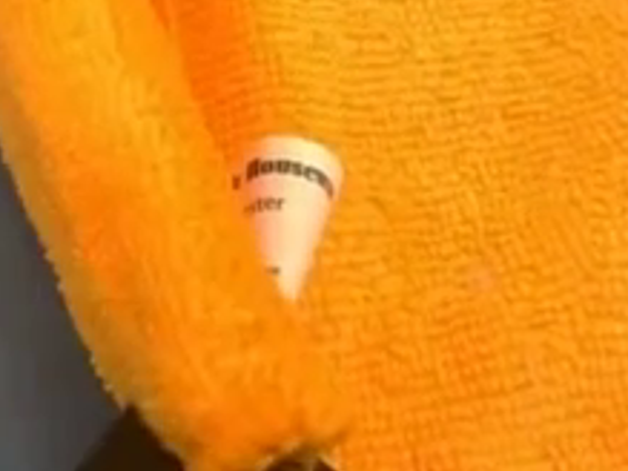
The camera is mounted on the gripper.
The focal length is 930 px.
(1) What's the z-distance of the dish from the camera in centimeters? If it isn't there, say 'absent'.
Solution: absent
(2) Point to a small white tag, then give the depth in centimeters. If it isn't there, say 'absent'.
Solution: column 282, row 208, 11.7 cm
